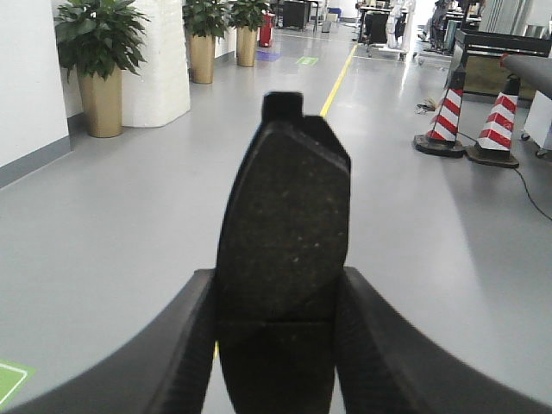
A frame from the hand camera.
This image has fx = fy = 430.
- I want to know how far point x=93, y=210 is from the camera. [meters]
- 2.21 metres
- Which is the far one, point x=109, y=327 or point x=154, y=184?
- Point x=154, y=184
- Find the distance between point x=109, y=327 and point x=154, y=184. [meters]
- 1.19 metres
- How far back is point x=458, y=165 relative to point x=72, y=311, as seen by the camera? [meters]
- 1.73 metres
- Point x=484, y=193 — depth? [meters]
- 2.85 metres
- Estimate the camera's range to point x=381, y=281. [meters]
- 1.89 metres
